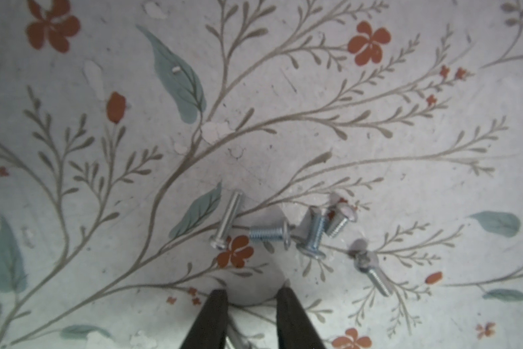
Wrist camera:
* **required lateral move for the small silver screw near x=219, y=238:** left
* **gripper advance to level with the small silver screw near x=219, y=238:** 5 millimeters
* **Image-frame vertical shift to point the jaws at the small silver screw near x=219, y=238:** up
